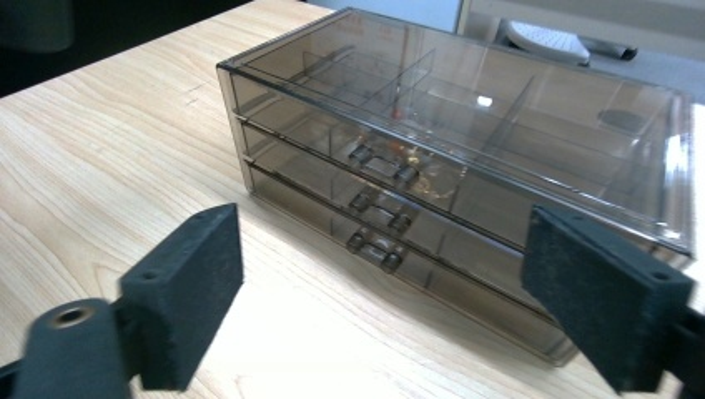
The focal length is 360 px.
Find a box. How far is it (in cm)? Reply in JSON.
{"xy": [424, 170], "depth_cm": 16.8}
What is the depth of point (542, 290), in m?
0.093
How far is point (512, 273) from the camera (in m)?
0.175
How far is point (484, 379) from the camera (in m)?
0.190
